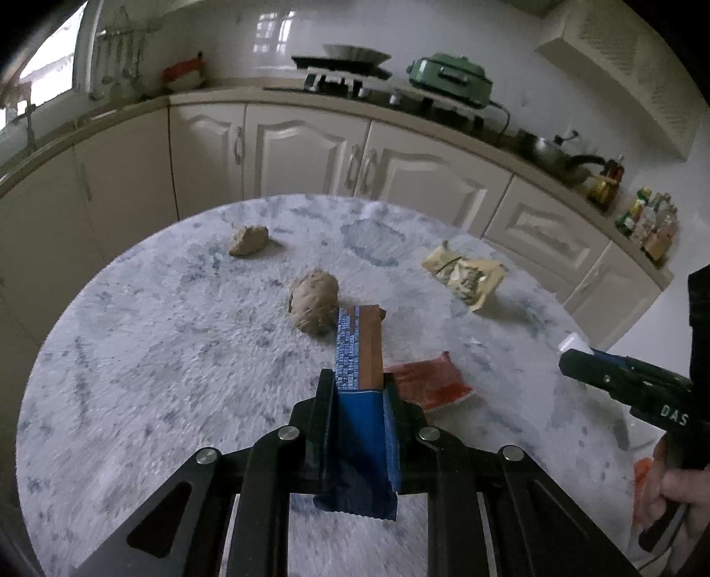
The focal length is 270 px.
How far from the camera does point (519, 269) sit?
0.974 ft

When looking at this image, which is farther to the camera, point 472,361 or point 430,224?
point 430,224

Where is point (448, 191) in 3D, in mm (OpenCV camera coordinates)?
(254, -315, 692)

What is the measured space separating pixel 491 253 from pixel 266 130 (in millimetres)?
765

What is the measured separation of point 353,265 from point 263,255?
0.250ft

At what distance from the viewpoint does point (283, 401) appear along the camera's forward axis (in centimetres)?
14.3

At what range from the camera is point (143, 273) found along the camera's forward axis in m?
0.180

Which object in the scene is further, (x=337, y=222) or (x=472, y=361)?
(x=337, y=222)

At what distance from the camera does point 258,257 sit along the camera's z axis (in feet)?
0.715

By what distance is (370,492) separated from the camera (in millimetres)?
81

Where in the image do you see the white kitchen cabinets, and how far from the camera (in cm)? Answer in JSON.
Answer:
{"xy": [306, 151], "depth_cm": 73.2}

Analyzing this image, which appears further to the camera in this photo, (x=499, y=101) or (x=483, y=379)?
(x=499, y=101)

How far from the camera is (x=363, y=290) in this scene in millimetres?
216

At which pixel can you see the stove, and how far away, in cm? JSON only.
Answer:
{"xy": [342, 73], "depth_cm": 63.9}

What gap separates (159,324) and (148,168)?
105.5 centimetres

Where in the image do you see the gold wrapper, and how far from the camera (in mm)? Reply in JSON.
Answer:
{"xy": [466, 275], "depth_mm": 218}

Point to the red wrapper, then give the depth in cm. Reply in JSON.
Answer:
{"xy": [428, 386], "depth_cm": 15.9}

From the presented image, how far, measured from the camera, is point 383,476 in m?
0.083

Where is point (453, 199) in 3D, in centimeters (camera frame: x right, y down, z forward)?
(27.0, -29.5, 70.1)

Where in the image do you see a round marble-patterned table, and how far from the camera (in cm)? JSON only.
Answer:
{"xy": [133, 355], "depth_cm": 13.5}

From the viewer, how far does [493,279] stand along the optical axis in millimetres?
208

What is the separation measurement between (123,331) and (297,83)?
121.8 cm
